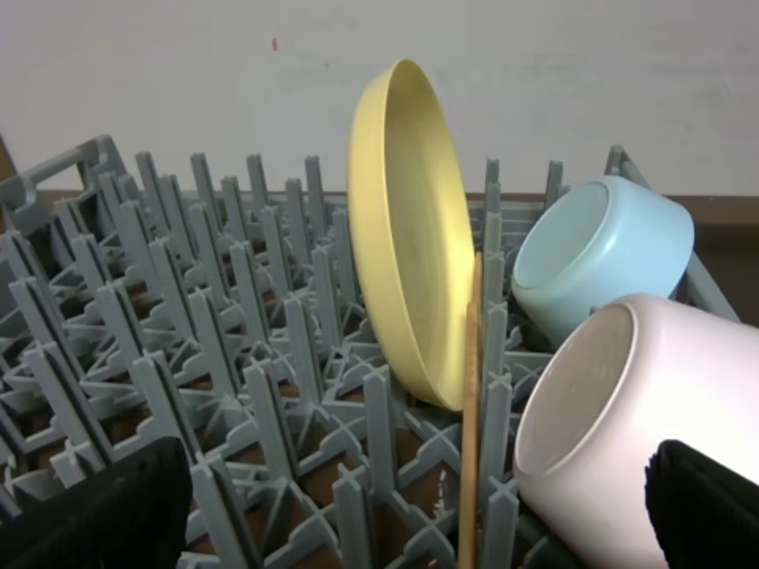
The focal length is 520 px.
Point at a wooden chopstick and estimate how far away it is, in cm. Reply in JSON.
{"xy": [467, 427], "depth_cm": 24.6}
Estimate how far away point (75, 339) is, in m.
0.37
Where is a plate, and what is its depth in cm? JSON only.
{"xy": [408, 237], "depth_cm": 30.5}
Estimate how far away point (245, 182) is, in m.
0.63
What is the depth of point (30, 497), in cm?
26.6
